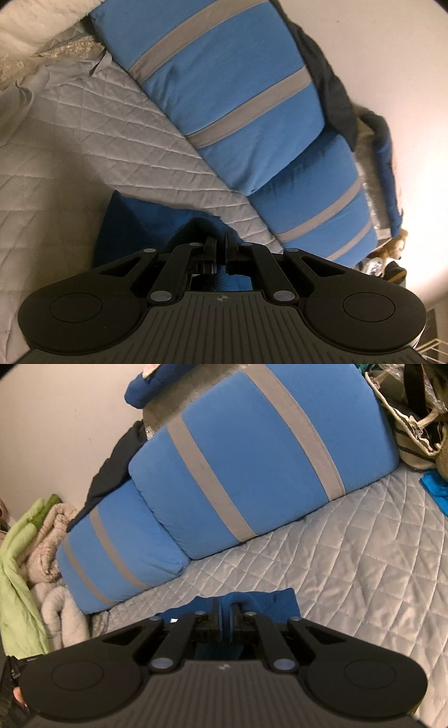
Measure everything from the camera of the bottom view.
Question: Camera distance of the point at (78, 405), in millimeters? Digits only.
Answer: 528

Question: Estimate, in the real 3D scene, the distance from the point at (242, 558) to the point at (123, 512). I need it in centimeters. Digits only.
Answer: 34.1

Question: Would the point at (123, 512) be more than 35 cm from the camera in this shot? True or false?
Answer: True

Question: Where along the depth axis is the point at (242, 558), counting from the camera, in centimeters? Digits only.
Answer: 47.1

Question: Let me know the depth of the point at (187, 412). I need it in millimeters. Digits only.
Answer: 360

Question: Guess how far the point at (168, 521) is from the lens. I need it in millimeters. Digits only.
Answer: 486

